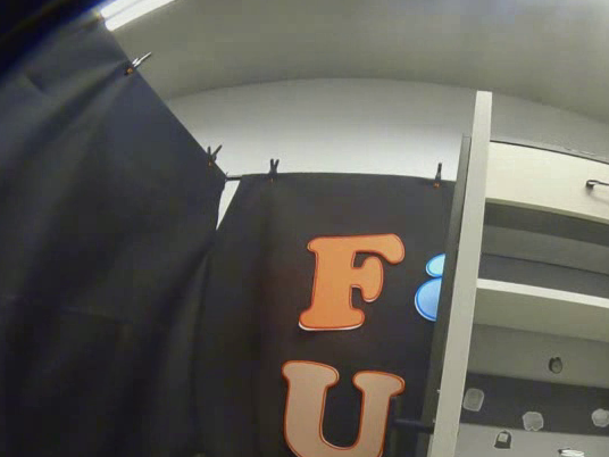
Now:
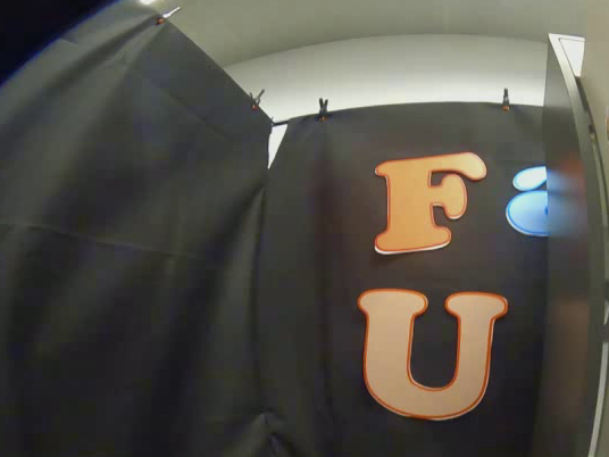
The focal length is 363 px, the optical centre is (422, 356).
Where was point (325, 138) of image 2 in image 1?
[271, 201]
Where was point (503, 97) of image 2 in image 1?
[436, 172]
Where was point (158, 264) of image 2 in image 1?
[118, 330]
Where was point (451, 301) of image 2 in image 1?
[358, 377]
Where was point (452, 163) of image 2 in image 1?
[376, 244]
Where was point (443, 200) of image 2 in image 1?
[362, 282]
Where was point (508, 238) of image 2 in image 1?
[413, 322]
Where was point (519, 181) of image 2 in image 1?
[432, 267]
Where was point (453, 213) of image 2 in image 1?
[369, 296]
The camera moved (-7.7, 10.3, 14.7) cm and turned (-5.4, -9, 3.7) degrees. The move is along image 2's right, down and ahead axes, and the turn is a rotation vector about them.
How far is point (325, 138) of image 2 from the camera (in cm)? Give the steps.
Match in image 1: (271, 201)
Lens distortion: too large to triangulate
Estimated depth ~ 86.2 cm
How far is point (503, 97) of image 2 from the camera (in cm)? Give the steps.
Match in image 1: (436, 172)
Lens distortion: too large to triangulate
Estimated depth ~ 81.3 cm
